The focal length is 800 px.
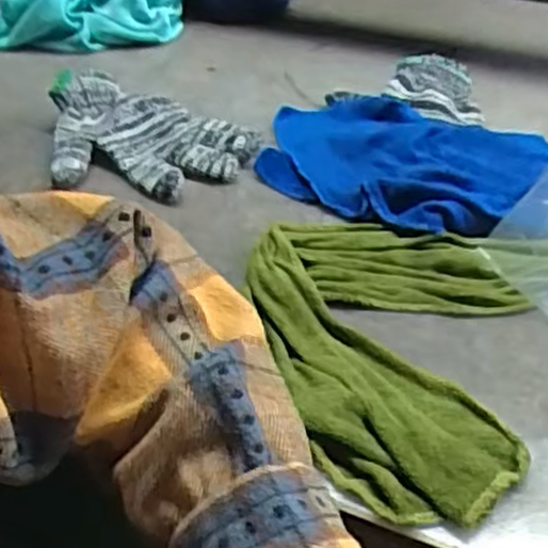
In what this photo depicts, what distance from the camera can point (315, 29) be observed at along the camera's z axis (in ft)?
3.130

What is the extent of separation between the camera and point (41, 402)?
1.238 ft

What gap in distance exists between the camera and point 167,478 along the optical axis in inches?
14.49

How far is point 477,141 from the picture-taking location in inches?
26.37

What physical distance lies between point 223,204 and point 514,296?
23.3 centimetres

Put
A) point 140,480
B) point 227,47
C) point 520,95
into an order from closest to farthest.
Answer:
1. point 140,480
2. point 520,95
3. point 227,47

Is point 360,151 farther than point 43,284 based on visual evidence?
Yes

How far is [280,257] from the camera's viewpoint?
0.533 meters

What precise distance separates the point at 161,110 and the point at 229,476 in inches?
17.26

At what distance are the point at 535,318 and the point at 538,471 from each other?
4.99 inches

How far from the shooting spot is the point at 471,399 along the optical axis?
0.453 meters

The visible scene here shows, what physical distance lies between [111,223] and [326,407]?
5.90 inches

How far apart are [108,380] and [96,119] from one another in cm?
36.5

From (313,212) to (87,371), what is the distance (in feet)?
0.940

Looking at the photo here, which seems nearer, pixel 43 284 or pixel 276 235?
pixel 43 284

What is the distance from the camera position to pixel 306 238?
0.571m

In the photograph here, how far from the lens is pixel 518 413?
45.3cm

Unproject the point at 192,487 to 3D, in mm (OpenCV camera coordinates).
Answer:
(-37, 96, 359)

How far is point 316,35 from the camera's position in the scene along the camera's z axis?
94.3cm

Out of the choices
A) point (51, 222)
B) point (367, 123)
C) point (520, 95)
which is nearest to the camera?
point (51, 222)

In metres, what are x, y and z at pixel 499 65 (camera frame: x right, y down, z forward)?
(0.244, -0.226, 0.869)

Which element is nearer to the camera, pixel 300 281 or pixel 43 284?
pixel 43 284

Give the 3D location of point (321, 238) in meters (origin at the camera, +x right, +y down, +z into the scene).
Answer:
(0.034, -0.026, 0.571)
